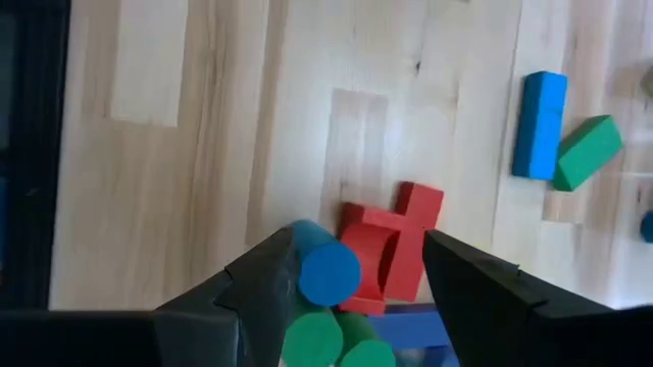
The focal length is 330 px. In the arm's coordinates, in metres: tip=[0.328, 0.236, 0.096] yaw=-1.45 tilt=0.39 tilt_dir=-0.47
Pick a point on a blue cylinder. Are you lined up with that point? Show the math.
Blue cylinder: pixel (327, 273)
Where the gripper would land: (313, 210)
Error right in the picture ≈ -0.004 m
Error up in the picture ≈ -0.023 m
Picture right, in the arm's axes = (cos(yaw), sin(yaw)) = (cos(-1.45), sin(-1.45)) = (0.121, -0.993)
Picture up, in the arm's axes = (-sin(yaw), cos(yaw)) = (0.993, 0.121)
Move = error right · picture right + error up · picture up = -0.004 · (0.121, -0.993) + (-0.023) · (0.993, 0.121) = (-0.023, 0.001) m
Target = tip + move = (0.328, 0.236) + (-0.023, 0.001) = (0.305, 0.237) m
Distance to move = √((-0.023)² + 0.001²) = 0.023 m
Lined up (within 0.02 m)? 0.023 ≥ 0.02, so no
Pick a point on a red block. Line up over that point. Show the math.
Red block: pixel (393, 250)
Where the gripper would land: (313, 210)
Error right in the picture ≈ 0.049 m
Error up in the picture ≈ -0.026 m
Picture right, in the arm's axes = (cos(yaw), sin(yaw)) = (cos(-1.45), sin(-1.45)) = (0.121, -0.993)
Picture up, in the arm's axes = (-sin(yaw), cos(yaw)) = (0.993, 0.121)
Move = error right · picture right + error up · picture up = 0.049 · (0.121, -0.993) + (-0.026) · (0.993, 0.121) = (-0.020, -0.052) m
Target = tip + move = (0.328, 0.236) + (-0.020, -0.052) = (0.308, 0.184) m
Distance to move = √((-0.020)² + (-0.052)²) = 0.056 m
Lined up before the move (within 0.02 m)? 0.056 ≥ 0.02, so no
